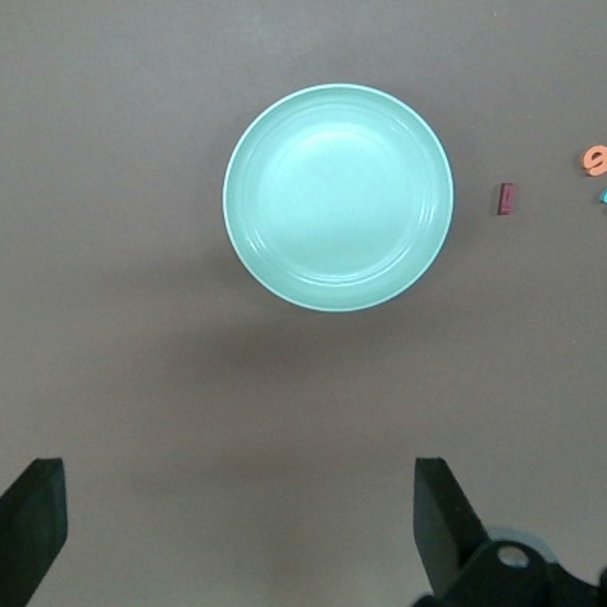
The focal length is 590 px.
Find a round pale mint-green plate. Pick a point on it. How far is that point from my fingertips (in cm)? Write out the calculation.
Where the fingertips would meet: pixel (242, 471), depth ≈ 16.4 cm
Round pale mint-green plate: pixel (337, 183), depth ≈ 52.5 cm
Ahead = object depth - fingertip depth = 52.5 - 16.4 = 36.1 cm
Right of the fingertips ≈ 6.2 cm
Down from the fingertips ≈ -11.9 cm
Distance = √(ahead² + right² + down²) = √(36.1² + 6.2² + (-11.9)²) = 38.5 cm
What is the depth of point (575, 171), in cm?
52.7
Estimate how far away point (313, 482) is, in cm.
59.0
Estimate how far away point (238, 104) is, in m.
0.518
